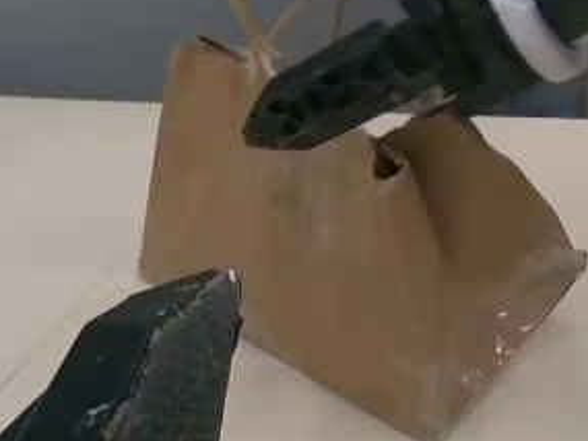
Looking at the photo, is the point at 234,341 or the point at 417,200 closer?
the point at 234,341

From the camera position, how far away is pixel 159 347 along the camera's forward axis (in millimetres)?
77

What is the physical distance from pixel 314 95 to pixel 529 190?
9.3 cm

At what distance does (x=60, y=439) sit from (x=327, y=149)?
0.258m

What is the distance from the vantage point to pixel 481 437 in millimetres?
326

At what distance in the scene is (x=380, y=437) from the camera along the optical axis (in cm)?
33.4

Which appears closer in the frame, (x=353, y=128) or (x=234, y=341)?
(x=234, y=341)

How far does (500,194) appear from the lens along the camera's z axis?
306 millimetres

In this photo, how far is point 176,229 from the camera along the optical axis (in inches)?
16.50

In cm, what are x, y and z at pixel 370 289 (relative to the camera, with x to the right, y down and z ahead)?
(3.1, 2.8, 32.5)

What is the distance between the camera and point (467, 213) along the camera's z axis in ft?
1.022

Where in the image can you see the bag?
(357, 268)

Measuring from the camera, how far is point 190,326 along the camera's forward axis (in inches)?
3.39

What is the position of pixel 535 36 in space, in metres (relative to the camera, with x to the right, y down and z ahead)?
(0.071, -0.055, 0.235)

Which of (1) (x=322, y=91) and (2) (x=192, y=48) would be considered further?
(2) (x=192, y=48)

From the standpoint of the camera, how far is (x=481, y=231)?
31.5cm

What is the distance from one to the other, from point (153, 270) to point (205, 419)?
0.359 m

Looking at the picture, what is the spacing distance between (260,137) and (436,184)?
2.67 inches
